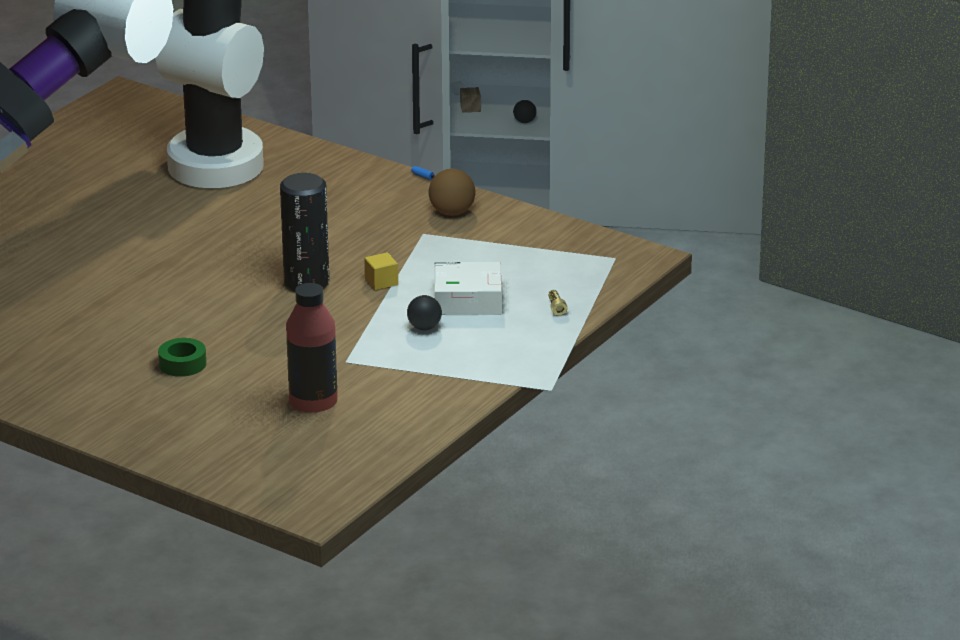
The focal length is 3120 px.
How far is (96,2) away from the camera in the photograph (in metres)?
3.434

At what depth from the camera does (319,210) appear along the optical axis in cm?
357.0

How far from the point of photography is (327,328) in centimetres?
335.3

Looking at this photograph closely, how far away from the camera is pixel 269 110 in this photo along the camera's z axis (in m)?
5.707

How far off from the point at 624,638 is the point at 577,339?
0.872 m

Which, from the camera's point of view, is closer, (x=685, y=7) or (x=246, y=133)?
(x=246, y=133)

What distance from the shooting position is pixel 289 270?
3609mm

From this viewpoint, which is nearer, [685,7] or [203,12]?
[203,12]

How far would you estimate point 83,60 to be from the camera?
343.0 centimetres

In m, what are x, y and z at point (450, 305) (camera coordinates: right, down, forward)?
(-0.034, -0.017, 3.568)

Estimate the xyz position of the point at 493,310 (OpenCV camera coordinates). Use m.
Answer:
(0.015, -0.011, 3.572)

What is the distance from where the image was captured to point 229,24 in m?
3.774

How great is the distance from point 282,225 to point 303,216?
0.121 ft

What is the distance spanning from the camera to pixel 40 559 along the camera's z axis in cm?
446.1

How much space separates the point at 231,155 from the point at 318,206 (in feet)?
1.033

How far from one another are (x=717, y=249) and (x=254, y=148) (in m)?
1.539
